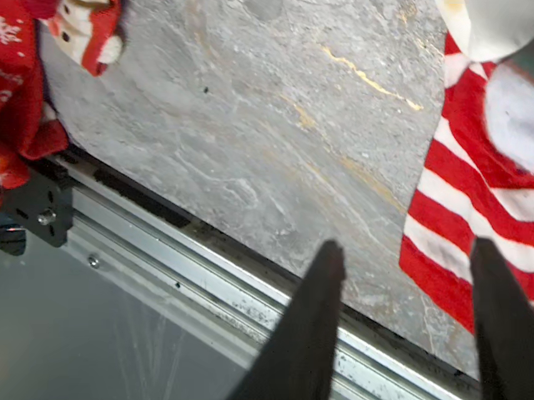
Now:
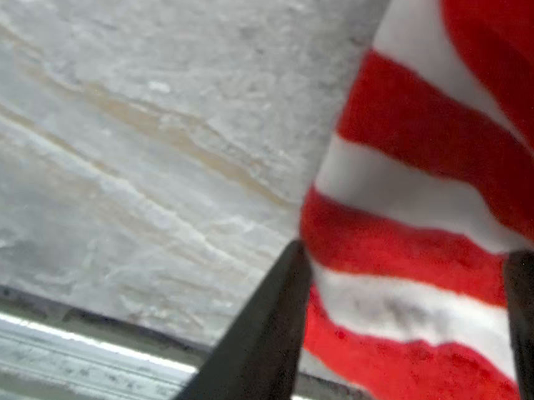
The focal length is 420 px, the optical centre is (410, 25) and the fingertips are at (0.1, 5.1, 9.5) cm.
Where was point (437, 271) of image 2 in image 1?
[457, 236]
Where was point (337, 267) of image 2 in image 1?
[422, 224]
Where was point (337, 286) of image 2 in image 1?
[421, 233]
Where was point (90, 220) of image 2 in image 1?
[324, 218]
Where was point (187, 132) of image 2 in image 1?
[371, 174]
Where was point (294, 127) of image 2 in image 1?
[408, 172]
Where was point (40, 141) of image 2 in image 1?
[318, 177]
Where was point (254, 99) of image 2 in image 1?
[395, 160]
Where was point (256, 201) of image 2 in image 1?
[392, 208]
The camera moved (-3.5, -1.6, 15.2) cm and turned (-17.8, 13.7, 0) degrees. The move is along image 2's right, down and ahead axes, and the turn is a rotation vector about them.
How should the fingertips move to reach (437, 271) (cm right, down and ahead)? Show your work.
Same point in image 1: (457, 236)
Lens distortion: small
With the camera's turn undone = (457, 236) rotated by (17.8, -13.7, 0) degrees = (356, 90)
Parallax in y = 90 - 271 = -181 px
Pixels from centre = 90 - 25 = 65 px
Depth = (focal length × move down - pixels from centre × move ahead) / parallax = (420 × (-1.6) - 65 × 15.2) / (-181) = (-672 - 988) / (-181) = -1660 / (-181) = 9.2 cm
Right of the camera ≈ 0.6 cm
Down from the camera ≈ 5.0 cm
From the fingertips = (right, down, depth) - fingertips = (0.6, 5.0, 9.2) - (0.1, 5.1, 9.5) = (0.5, -0.1, -0.3) cm
Would closing now pinch that exact spot? yes
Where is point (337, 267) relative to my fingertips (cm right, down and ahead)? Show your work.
Same point in image 1: (422, 224)
Lens distortion: small, but non-square pixels can throw off triangulation
Estimated depth ≈ 8.9 cm
Right of the camera ≈ -1.6 cm
Down from the camera ≈ 4.8 cm
From the fingertips = (right, down, depth) - fingertips = (-1.6, 4.8, 8.9) - (0.1, 5.1, 9.5) = (-1.7, -0.3, -0.6) cm
Would closing now pinch that exact spot? yes
